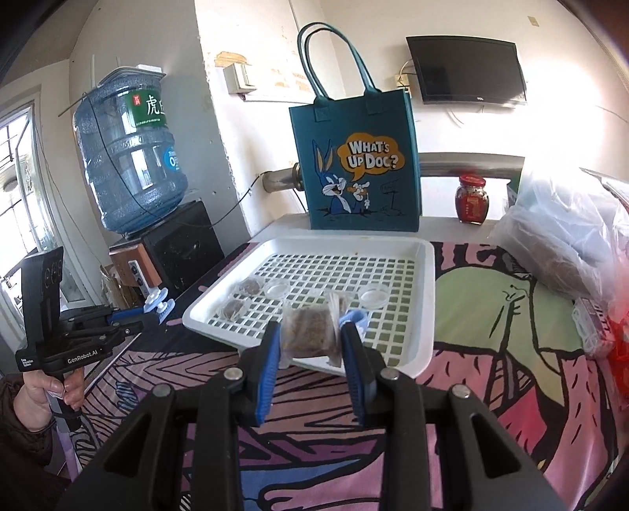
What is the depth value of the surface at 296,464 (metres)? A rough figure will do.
0.15 metres
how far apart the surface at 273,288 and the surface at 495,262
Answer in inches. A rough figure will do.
14 inches
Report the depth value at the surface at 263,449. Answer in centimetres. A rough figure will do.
17 centimetres
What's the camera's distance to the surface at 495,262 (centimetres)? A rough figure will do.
31 centimetres
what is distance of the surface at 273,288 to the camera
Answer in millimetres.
360 millimetres
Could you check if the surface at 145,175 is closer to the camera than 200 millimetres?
no
